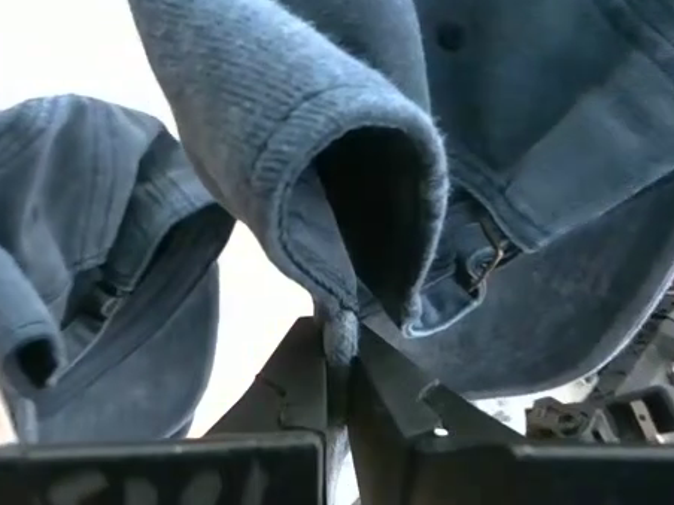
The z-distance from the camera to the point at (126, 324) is 28 centimetres.
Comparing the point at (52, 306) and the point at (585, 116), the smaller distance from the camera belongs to the point at (585, 116).
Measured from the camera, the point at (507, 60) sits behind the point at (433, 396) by 9 centimetres.
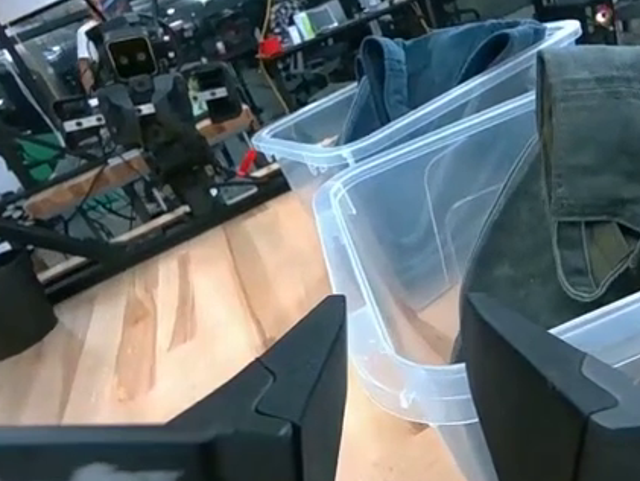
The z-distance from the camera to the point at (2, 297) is 60 centimetres.
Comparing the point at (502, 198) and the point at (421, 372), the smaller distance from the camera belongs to the point at (421, 372).
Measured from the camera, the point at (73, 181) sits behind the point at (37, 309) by 100 centimetres.
